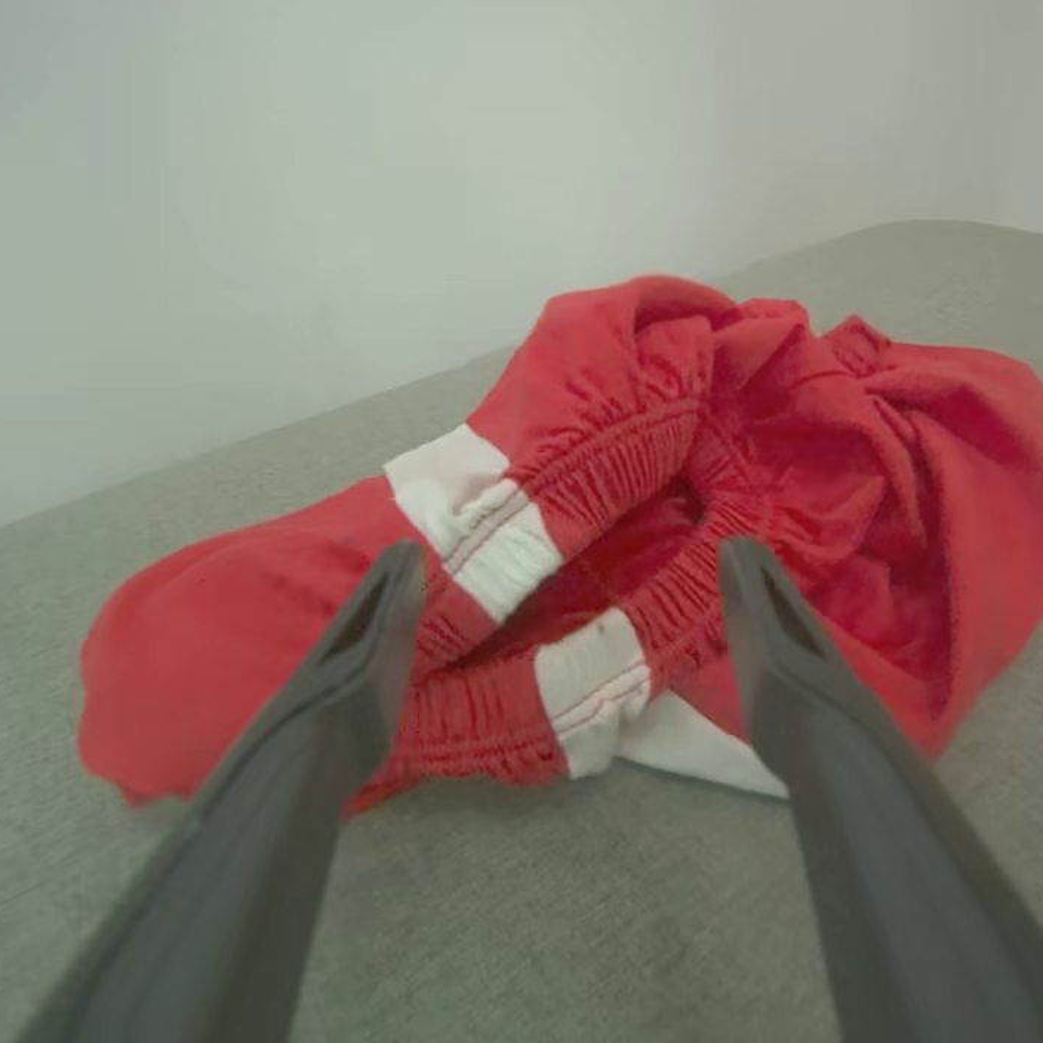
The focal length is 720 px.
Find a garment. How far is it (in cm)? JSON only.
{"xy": [874, 465], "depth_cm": 18.8}
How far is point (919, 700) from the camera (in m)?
0.167
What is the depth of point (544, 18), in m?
0.490
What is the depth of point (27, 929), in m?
0.140
